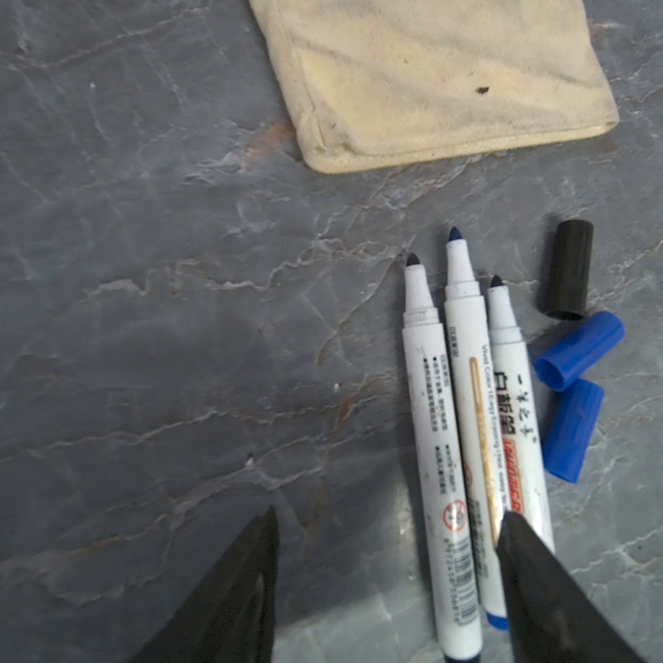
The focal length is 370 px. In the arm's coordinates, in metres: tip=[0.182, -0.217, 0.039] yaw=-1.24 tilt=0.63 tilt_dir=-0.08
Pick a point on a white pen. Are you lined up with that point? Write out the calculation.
White pen: at (454, 592)
Going straight down, the gripper lands at: (350, 501)
Gap right in the image ≈ 0.031 m
Gap up in the image ≈ -0.024 m
Image right, in the arm's axes = (cos(yaw), sin(yaw)) = (cos(-1.24), sin(-1.24)) = (0.325, -0.946)
Image up, in the arm's axes = (-sin(yaw), cos(yaw)) = (0.946, 0.325)
Move = gap right × image right + gap up × image up = 0.031 × (0.325, -0.946) + (-0.024) × (0.946, 0.325) = (-0.013, -0.037) m
New position = tip + move = (0.182, -0.217) + (-0.013, -0.037) = (0.169, -0.254) m
Distance to move = √((-0.013)² + (-0.037)²) = 0.039 m
Lined up (within 0.02 m)? 0.039 ≥ 0.02, so no
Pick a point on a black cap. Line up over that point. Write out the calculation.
Black cap: at (572, 242)
Going straight down, the gripper lands at: (350, 501)
Gap right in the image ≈ 0.082 m
Gap up in the image ≈ 0.084 m
Image right, in the arm's axes = (cos(yaw), sin(yaw)) = (cos(-1.24), sin(-1.24)) = (0.325, -0.946)
Image up, in the arm's axes = (-sin(yaw), cos(yaw)) = (0.946, 0.325)
Move = gap right × image right + gap up × image up = 0.082 × (0.325, -0.946) + 0.084 × (0.946, 0.325) = (0.106, -0.050) m
New position = tip + move = (0.182, -0.217) + (0.106, -0.050) = (0.288, -0.267) m
Distance to move = √(0.106² + (-0.050)²) = 0.117 m
Lined up before moving (within 0.02 m)? 0.117 ≥ 0.02, so no
